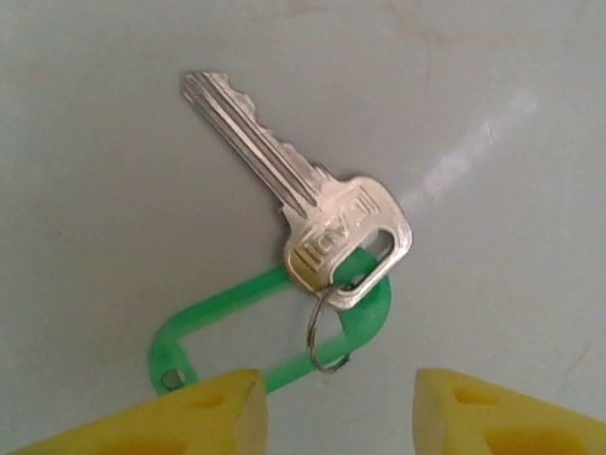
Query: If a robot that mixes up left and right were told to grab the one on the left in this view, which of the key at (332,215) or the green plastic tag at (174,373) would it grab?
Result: The key
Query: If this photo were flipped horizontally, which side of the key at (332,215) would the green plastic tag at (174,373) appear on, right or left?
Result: Right
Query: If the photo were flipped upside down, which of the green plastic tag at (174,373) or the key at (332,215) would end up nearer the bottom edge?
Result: The key
